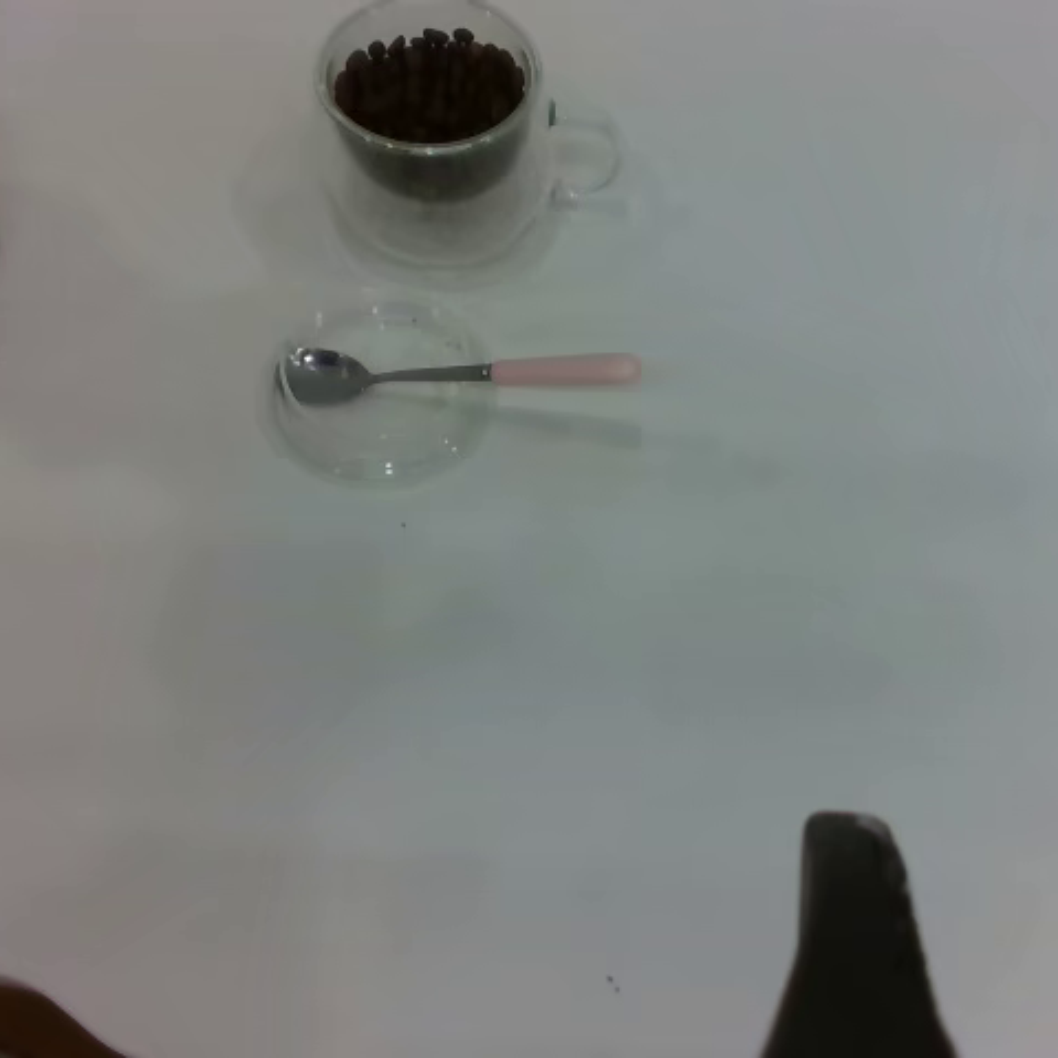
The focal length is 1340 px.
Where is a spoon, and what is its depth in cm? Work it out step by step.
Location: (320, 375)
Edge pixels: (283, 376), (638, 376)
Size in pixels = 638 − 283 = 355 px
Physical size ≈ 14.2 cm
Distance from the camera = focal length × physical size / size in pixels = 1340 × 14.2 / 355 = 53.6 cm
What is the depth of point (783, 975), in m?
0.445
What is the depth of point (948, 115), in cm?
63.3
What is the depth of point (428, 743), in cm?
47.3
